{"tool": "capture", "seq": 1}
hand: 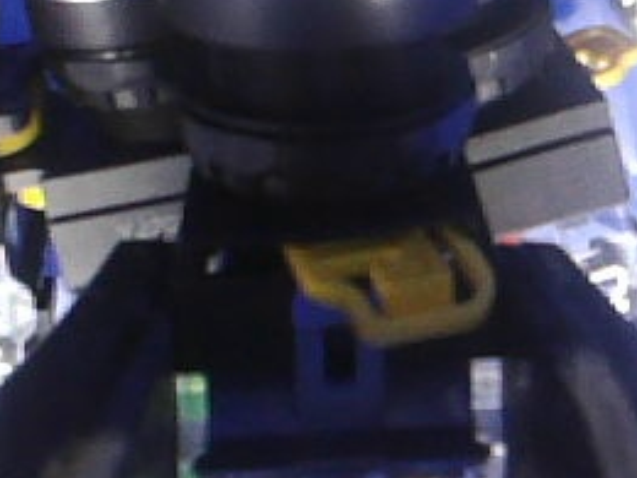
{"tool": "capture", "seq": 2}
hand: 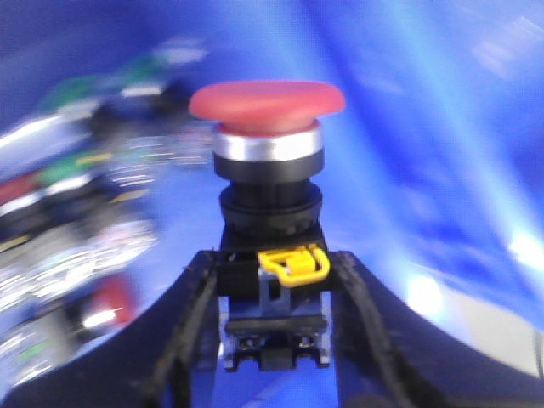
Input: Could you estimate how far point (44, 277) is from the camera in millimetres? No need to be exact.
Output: 261
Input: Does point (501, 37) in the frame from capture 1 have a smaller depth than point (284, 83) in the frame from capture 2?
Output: No
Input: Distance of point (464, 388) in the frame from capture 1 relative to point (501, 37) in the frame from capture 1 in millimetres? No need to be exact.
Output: 45
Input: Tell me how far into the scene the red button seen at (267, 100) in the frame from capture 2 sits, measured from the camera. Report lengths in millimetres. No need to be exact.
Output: 97
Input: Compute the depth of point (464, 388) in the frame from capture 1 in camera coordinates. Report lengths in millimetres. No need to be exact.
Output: 108
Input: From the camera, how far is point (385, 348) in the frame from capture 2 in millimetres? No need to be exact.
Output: 71
